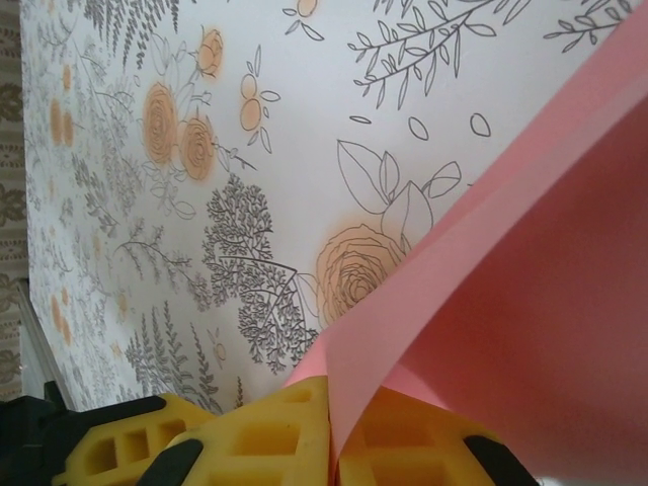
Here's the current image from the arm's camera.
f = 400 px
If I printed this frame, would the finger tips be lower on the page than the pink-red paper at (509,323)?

yep

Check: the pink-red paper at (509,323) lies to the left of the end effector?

nope

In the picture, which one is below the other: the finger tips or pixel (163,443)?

pixel (163,443)

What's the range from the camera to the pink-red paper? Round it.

approximately 8 cm

